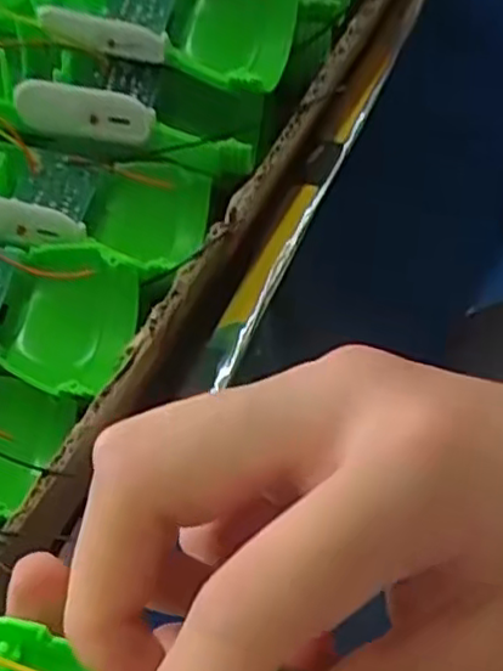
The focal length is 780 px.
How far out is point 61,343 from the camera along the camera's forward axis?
0.277 m

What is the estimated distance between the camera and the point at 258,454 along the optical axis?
0.137m

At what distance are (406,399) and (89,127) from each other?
0.203m

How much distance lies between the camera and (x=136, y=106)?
291mm

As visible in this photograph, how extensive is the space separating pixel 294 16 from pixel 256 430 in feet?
0.725

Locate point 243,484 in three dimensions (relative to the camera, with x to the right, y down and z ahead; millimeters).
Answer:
(-1, 26, 137)

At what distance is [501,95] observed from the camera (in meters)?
1.394

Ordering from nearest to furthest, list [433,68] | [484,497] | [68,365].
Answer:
1. [484,497]
2. [68,365]
3. [433,68]

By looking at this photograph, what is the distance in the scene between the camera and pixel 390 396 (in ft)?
0.442

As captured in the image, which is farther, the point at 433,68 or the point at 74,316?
the point at 433,68

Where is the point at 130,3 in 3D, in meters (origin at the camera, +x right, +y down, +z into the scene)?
(-0.043, -0.116, 0.303)

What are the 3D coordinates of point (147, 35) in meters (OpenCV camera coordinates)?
(-0.036, -0.102, 0.293)

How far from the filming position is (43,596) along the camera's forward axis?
0.534ft

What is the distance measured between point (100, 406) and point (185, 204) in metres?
0.097

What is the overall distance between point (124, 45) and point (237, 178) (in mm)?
60

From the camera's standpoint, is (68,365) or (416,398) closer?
(416,398)

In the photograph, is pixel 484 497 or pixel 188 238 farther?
pixel 188 238

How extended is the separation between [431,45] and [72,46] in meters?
1.062

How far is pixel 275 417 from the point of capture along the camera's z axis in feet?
0.460

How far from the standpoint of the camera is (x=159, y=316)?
25.8cm

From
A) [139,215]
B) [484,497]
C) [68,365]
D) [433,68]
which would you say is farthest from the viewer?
[433,68]

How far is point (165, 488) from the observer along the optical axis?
133mm

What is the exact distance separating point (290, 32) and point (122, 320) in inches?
4.99
